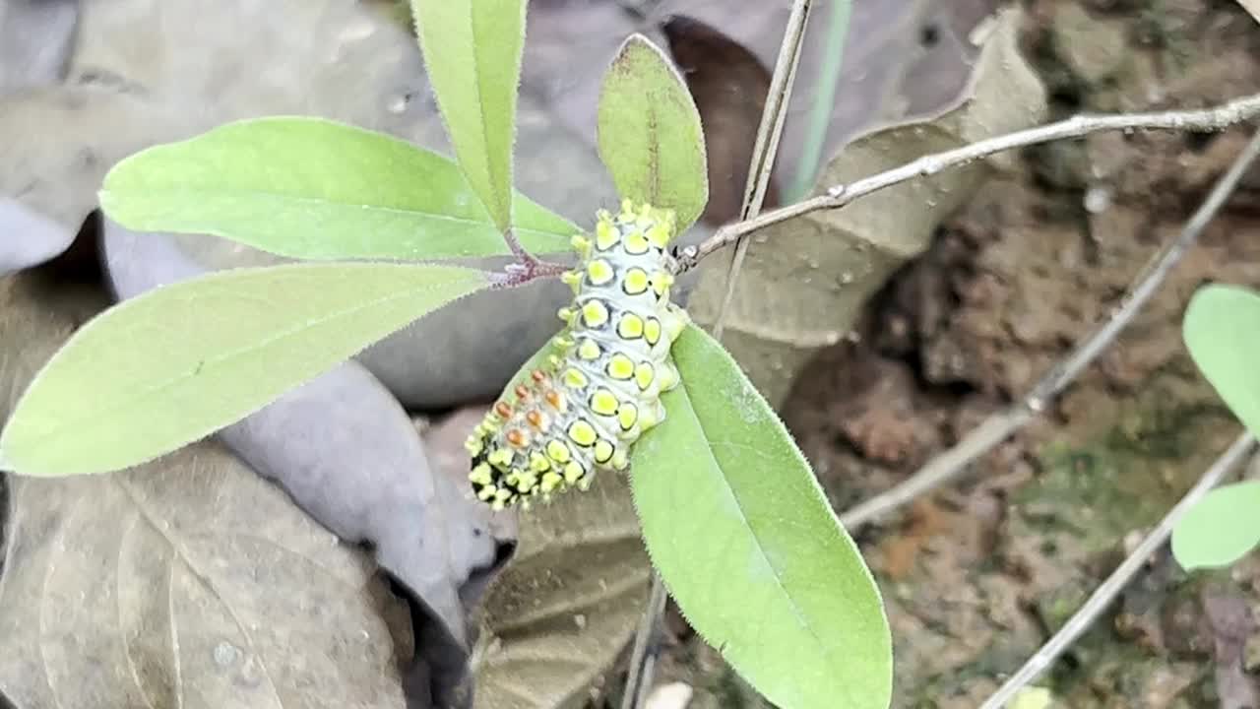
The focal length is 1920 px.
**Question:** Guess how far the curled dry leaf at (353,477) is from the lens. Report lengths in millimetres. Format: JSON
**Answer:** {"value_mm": 207}

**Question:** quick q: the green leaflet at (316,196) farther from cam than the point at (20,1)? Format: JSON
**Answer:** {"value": false}

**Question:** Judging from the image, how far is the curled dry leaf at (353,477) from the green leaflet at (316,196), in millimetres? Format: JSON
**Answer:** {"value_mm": 35}

